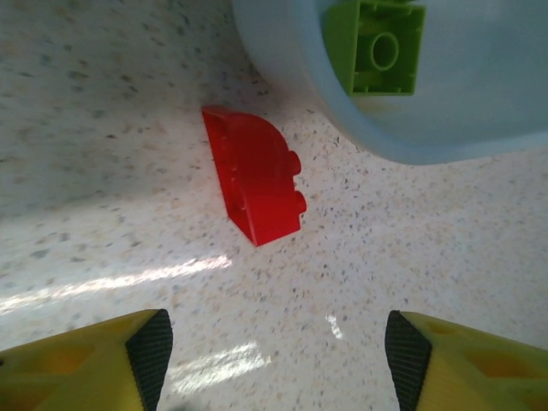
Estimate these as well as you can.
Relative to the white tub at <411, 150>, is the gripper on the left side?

Yes.

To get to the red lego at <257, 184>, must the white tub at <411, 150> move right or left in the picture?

left

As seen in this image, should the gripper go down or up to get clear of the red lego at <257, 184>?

down

